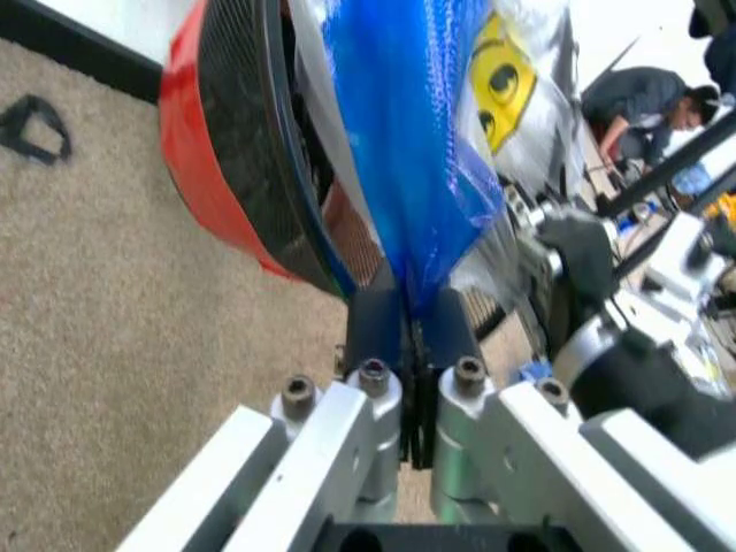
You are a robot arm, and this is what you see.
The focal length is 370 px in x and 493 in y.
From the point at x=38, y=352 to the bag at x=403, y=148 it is 16 in.
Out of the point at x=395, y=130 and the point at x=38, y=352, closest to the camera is the point at x=395, y=130.
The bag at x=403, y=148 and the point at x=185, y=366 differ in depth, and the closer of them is the bag at x=403, y=148.
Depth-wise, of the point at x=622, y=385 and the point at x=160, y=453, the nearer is the point at x=622, y=385.
